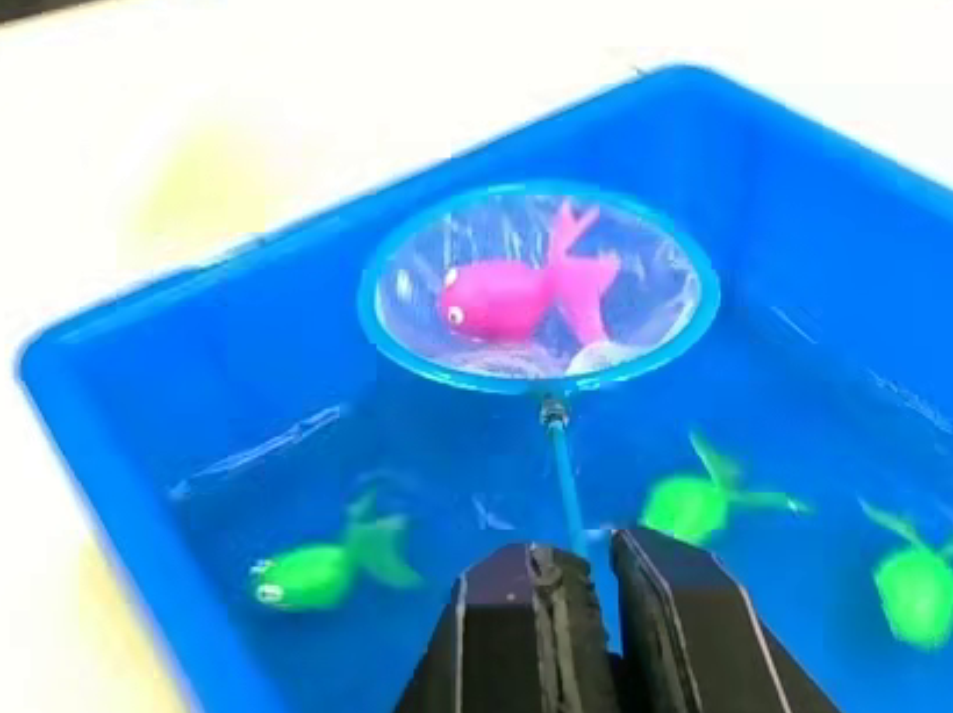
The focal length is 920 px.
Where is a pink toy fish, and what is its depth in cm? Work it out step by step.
Position in the image: (496, 300)
Edges: (455, 268), (615, 275)
Size in the image = sqrt((615 - 455)^2 + (275 - 268)^2) = 160 px
Real size ≈ 3.5 cm
Distance = focal length * real size / size in the image = 920 * 3.5 / 160 = 20.1 cm
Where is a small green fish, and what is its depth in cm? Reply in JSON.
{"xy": [921, 591], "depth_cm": 20.7}
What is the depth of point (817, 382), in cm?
26.0
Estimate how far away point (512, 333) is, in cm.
19.2
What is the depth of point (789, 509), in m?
0.23
